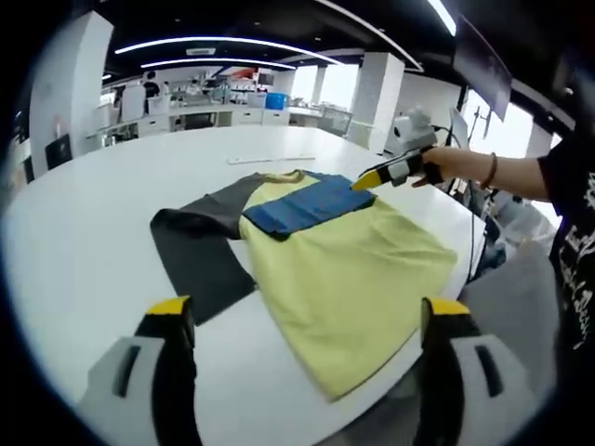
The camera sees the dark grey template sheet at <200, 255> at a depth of 0.234m.
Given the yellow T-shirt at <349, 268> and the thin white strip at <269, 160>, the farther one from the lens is the thin white strip.
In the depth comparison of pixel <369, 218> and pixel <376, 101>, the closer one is pixel <369, 218>.
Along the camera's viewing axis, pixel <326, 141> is 0.934m out.
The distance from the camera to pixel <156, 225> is 0.256m.
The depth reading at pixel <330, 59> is 4.697m.
